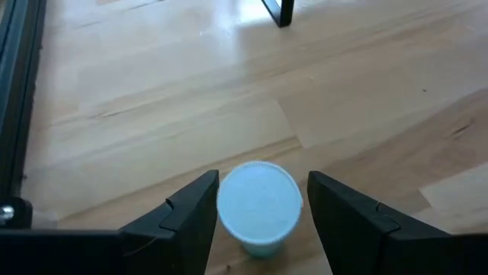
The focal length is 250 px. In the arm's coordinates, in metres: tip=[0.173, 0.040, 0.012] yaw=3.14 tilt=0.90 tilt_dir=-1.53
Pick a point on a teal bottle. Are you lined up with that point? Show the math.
Teal bottle: at (259, 205)
Where the gripper would land, going straight down: (267, 202)
Error right in the picture ≈ -0.004 m
Error up in the picture ≈ -0.019 m
Picture right, in the arm's axes = (cos(yaw), sin(yaw)) = (cos(3.14), sin(3.14)) = (-1.000, 0.002)
Picture up, in the arm's axes = (-sin(yaw), cos(yaw)) = (-0.002, -1.000)
Move = error right × picture right + error up × picture up = -0.004 × (-1.000, 0.002) + (-0.019) × (-0.002, -1.000) = (0.004, 0.019) m
Target = tip + move = (0.173, 0.040) + (0.004, 0.019) = (0.177, 0.059) m
Distance to move = √(0.004² + 0.019²) = 0.019 m
Lined up (within 0.02 m)? 0.019 < 0.02, so yes
